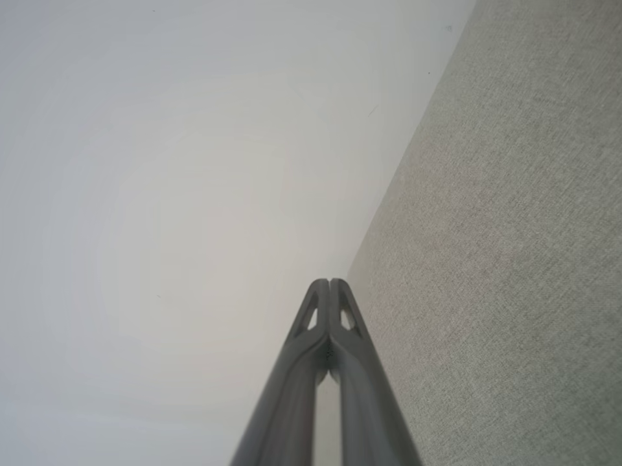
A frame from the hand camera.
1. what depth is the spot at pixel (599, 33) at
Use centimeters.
15.2 cm.
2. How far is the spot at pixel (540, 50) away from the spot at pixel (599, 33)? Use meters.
0.041 m.
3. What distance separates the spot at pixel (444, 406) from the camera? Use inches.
7.7 in.
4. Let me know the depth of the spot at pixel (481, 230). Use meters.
0.201 m.
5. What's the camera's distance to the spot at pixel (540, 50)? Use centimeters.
19.0 cm.
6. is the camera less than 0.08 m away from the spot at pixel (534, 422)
No.
